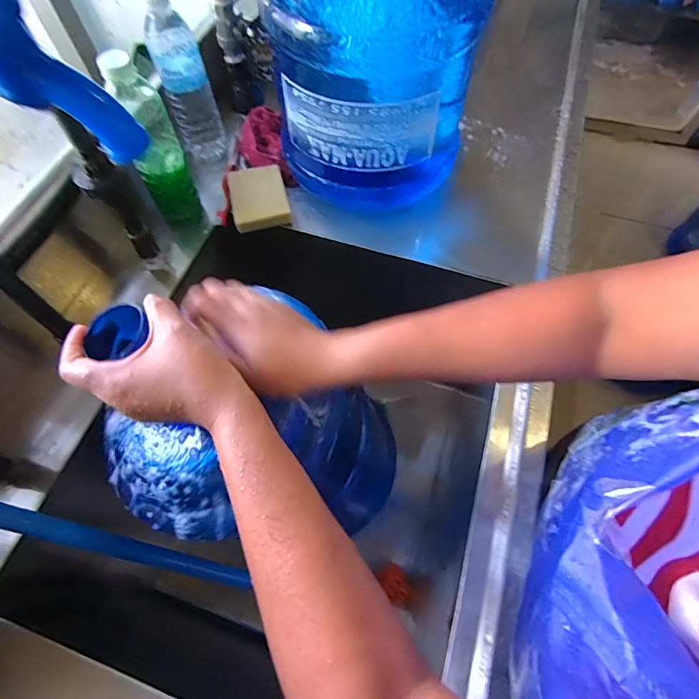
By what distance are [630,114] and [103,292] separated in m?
2.267

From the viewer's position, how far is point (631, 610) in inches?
5.98

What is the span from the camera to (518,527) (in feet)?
1.364

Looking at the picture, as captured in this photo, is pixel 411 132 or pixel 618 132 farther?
pixel 618 132

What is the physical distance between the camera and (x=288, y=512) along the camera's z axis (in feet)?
0.866

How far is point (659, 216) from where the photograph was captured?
1.668m

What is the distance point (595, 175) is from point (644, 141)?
347 millimetres

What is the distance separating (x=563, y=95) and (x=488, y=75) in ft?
0.438

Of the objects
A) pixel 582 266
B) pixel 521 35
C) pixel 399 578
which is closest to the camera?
pixel 399 578

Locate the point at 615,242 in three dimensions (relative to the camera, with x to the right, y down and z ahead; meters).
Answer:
(1.069, -0.428, 1.687)

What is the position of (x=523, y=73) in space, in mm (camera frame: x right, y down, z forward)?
(319, -508, 773)

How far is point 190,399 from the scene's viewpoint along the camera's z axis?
28.8cm

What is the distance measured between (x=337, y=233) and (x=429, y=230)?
0.130m

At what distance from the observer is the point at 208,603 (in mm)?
688

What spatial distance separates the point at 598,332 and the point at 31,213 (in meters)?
0.544

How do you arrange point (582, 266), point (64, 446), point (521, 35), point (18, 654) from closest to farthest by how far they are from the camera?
1. point (18, 654)
2. point (64, 446)
3. point (521, 35)
4. point (582, 266)

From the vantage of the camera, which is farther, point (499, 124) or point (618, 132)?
point (618, 132)

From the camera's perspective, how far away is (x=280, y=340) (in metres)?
0.333

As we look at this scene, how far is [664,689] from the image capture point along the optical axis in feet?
0.440

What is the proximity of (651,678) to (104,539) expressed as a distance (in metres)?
0.454

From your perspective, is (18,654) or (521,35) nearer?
(18,654)

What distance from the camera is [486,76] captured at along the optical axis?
0.740 meters

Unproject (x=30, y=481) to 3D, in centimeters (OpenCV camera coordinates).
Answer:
(-35.8, 14.8, 47.1)
